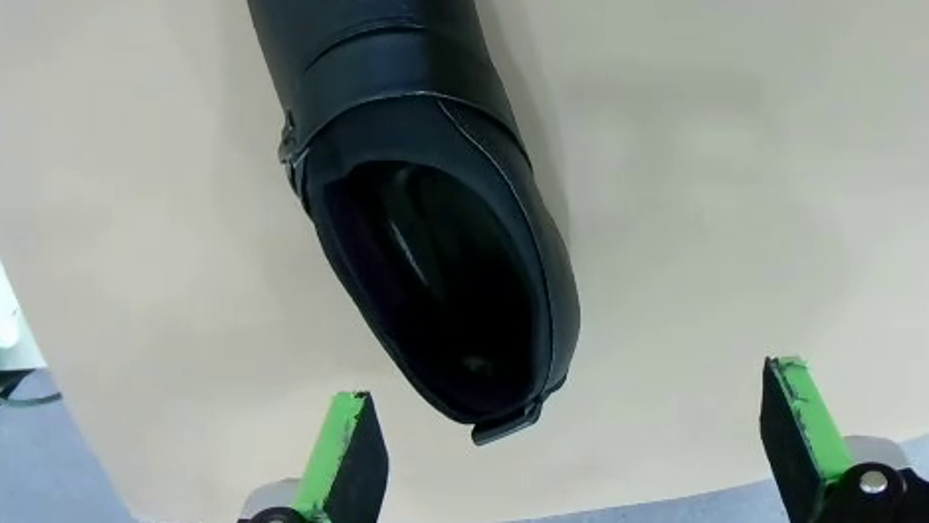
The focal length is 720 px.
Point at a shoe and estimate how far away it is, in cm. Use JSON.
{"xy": [405, 159], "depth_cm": 19.3}
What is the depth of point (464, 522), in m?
0.362
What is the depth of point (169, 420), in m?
0.344
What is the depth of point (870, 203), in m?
0.313
